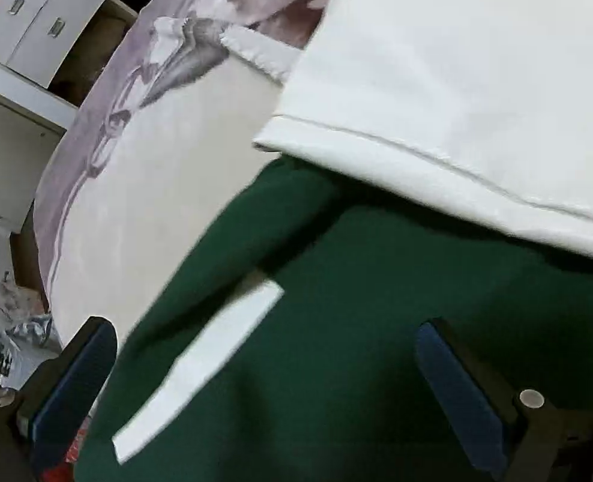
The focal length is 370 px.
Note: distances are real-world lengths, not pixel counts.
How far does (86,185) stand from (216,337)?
1.105 ft

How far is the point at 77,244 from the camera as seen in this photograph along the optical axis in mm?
360

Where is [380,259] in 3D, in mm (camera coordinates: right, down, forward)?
(36, 8, 155)

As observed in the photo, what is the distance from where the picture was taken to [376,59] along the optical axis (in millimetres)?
153

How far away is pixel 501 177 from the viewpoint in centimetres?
11.6

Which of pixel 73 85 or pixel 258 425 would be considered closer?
pixel 258 425

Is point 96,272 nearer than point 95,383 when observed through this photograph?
No

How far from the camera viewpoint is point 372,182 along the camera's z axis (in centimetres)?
13.8

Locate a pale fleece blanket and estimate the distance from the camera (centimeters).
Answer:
(165, 176), 28.3 centimeters

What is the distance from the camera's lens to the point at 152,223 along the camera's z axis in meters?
0.272

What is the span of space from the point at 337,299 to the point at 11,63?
54.14 inches

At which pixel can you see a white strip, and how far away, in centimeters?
(201, 362), 19.2 centimeters

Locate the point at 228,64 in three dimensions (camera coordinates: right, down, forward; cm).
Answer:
(-5.5, -14.7, 28.0)

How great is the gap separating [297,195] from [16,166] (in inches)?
108.40

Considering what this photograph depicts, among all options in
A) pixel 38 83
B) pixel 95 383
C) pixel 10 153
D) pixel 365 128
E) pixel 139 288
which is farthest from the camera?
pixel 10 153

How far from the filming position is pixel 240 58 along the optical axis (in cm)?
27.1

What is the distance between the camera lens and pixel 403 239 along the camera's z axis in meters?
0.152

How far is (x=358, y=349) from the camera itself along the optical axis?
147 millimetres

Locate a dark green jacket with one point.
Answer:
(380, 405)

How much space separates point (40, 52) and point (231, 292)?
4.327 ft
